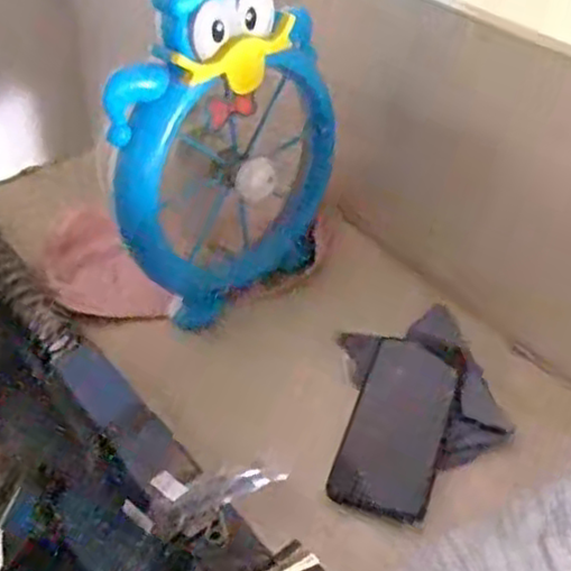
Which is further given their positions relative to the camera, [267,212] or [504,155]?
[267,212]

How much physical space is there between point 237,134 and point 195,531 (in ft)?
1.198

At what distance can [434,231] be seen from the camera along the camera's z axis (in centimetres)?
70.2

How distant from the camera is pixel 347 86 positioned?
2.233 feet

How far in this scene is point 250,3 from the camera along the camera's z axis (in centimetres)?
56.5

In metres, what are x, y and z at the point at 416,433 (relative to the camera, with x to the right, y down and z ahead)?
(0.104, 0.117, 0.591)

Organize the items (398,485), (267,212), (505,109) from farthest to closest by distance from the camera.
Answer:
(267,212) > (505,109) > (398,485)

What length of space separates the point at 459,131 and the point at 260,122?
177 mm

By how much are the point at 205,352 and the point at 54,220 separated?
0.693ft

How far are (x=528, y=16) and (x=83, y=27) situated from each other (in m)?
1.070

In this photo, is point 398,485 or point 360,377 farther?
point 360,377

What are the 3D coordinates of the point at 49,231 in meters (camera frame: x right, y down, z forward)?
(-0.235, -0.054, 0.748)

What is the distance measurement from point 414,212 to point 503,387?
0.182m

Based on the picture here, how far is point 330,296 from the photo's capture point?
0.728m

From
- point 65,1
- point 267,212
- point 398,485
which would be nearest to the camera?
point 398,485

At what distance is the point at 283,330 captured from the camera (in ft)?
2.379

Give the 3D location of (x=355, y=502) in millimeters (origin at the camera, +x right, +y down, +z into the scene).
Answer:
(53, 164, 563)

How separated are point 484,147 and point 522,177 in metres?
0.043

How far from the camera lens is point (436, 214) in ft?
2.287

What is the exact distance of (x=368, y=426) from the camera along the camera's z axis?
0.605 metres

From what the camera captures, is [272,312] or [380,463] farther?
[272,312]

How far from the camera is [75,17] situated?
3.927 feet

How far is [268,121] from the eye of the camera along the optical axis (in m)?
0.673
